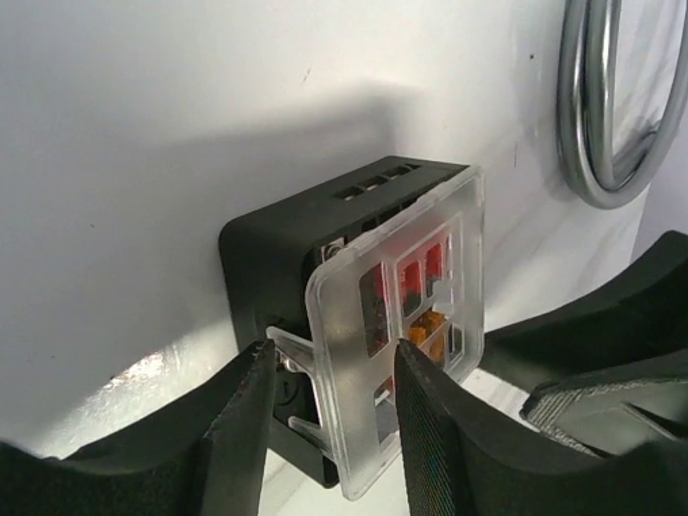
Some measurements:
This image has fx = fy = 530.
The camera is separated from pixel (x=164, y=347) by 0.145 metres.
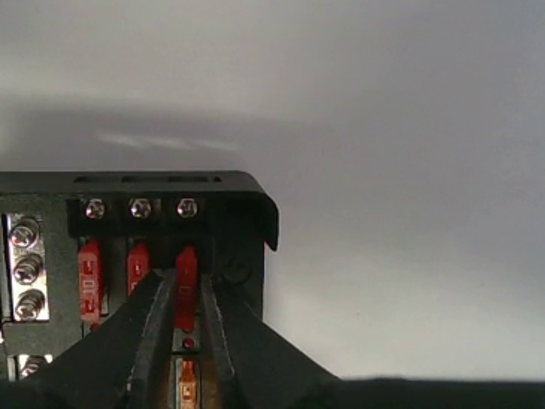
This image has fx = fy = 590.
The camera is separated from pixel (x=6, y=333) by 0.145 metres.
